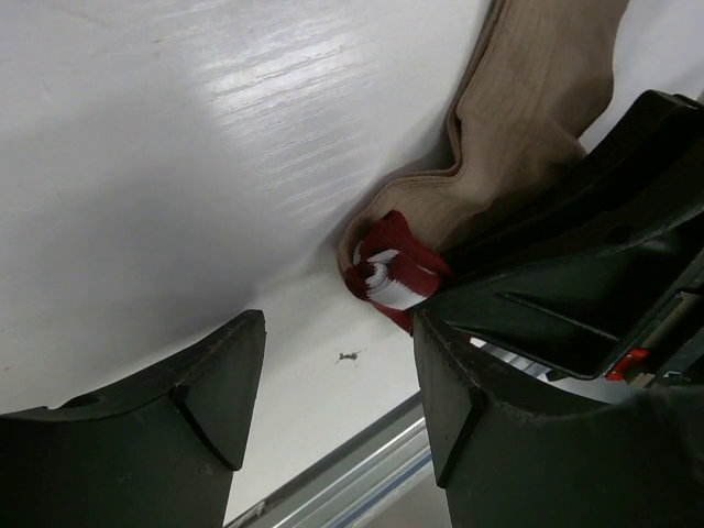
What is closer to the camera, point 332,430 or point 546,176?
point 546,176

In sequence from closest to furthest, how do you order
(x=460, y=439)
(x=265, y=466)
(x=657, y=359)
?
(x=460, y=439)
(x=657, y=359)
(x=265, y=466)

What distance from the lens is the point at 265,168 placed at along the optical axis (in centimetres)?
12.9

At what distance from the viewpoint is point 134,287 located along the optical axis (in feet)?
0.41

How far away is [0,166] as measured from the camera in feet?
0.31

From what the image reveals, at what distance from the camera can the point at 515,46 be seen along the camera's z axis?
15.5 centimetres

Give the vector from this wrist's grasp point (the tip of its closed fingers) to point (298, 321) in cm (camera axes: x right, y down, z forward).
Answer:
(-1.7, 0.4, 2.3)

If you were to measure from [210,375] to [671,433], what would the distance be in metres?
0.08

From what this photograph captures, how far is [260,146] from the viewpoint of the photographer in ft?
0.41

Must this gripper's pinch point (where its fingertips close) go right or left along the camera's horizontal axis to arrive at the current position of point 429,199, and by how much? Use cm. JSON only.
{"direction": "right", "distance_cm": 3.5}

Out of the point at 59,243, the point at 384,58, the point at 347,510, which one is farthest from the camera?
the point at 347,510

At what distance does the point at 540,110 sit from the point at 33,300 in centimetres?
18.7

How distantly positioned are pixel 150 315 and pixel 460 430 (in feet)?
0.33

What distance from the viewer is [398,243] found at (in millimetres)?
154

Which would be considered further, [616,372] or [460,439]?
[616,372]

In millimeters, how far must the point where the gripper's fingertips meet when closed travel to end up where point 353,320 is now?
43

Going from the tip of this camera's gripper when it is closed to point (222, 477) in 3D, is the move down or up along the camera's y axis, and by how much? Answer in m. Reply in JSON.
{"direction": "down", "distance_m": 0.034}

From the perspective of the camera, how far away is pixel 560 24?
0.16 metres

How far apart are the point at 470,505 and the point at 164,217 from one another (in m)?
0.10

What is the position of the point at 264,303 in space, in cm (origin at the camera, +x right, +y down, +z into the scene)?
(-3.3, 1.2, 15.7)

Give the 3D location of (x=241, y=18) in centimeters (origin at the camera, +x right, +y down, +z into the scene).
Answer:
(-2.8, -6.2, 10.4)

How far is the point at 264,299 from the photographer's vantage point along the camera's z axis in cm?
15.6

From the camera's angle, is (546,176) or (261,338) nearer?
(261,338)

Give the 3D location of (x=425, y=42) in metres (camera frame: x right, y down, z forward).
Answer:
(0.022, -0.073, 0.137)

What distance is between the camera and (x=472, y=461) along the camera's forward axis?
77mm

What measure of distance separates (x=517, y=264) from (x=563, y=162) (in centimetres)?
6.2

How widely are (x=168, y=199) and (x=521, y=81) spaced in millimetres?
134
